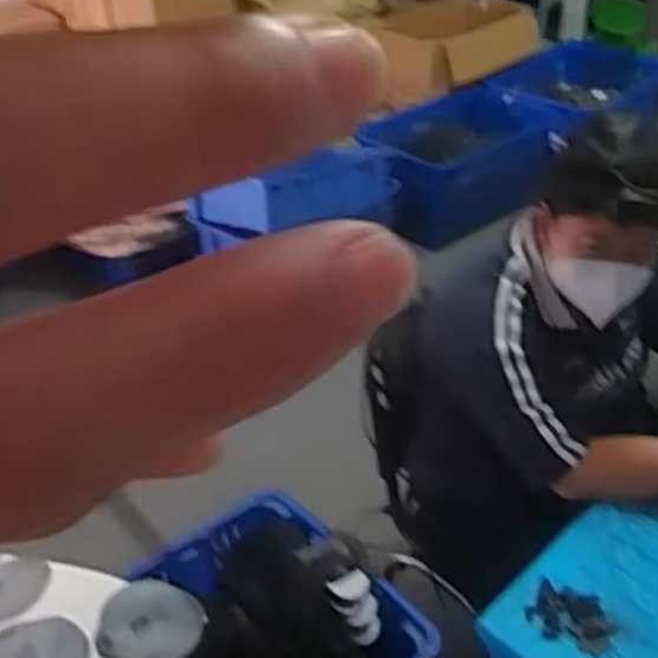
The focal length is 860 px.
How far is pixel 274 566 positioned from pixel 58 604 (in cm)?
33.0

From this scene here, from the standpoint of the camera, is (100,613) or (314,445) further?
(314,445)

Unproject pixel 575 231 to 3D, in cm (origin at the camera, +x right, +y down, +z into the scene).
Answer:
(34.4, -13.5, 117.9)

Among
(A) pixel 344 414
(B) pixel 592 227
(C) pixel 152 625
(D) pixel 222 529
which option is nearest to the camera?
(B) pixel 592 227

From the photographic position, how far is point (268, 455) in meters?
1.717

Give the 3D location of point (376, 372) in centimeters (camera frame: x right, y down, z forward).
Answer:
(8.5, 7.7, 150.4)

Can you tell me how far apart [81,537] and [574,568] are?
806 mm

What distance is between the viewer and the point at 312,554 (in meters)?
1.368

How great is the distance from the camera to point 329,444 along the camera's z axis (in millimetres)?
1675

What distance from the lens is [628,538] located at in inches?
44.88

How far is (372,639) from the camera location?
126.6 cm

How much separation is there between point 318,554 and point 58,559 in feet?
1.366

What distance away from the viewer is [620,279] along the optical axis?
1203 mm

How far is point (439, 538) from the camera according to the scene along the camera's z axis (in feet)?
4.940

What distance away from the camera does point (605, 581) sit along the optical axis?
108.0cm

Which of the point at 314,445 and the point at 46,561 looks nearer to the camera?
the point at 46,561

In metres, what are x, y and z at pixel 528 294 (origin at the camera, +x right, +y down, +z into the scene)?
(0.302, -0.052, 1.283)

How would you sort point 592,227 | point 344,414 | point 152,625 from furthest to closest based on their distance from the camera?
point 344,414
point 152,625
point 592,227

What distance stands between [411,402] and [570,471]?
32.7 cm

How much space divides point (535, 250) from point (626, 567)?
462mm

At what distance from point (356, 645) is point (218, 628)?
0.224 metres

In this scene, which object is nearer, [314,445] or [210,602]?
[210,602]

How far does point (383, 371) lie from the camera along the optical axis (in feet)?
4.920
